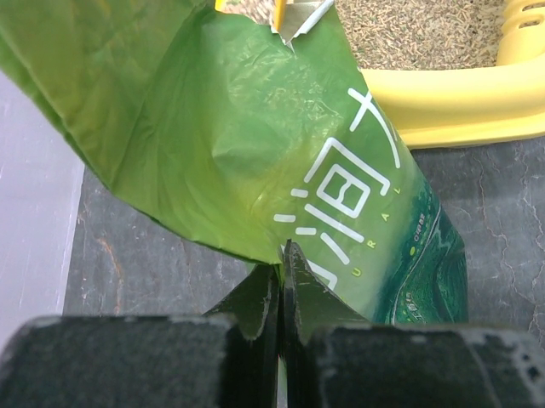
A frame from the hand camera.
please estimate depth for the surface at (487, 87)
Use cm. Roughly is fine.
Somewhere near 21 centimetres.
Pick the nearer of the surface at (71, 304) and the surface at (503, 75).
The surface at (503, 75) is closer to the camera.
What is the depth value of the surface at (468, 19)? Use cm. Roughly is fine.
About 32 centimetres from the camera.
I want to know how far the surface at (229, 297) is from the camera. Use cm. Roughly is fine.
Approximately 9 centimetres.
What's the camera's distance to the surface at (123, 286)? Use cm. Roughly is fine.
Close to 49 centimetres.
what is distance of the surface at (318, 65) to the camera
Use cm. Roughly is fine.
Maybe 15 centimetres.
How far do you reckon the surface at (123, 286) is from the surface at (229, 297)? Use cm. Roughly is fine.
I get 45 centimetres.
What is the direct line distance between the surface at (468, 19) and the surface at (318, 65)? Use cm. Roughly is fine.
I get 26 centimetres.
